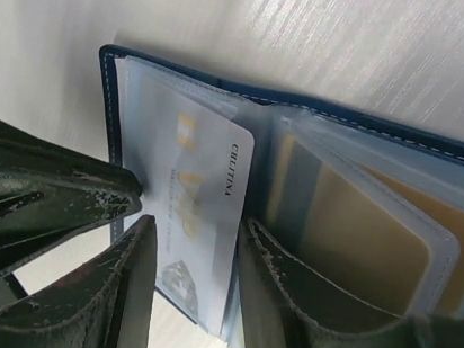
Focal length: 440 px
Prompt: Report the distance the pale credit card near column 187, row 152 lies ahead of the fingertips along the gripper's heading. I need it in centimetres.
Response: The pale credit card near column 187, row 152: 1.7 cm.

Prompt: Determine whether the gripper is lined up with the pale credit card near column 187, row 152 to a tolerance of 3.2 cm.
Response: Yes

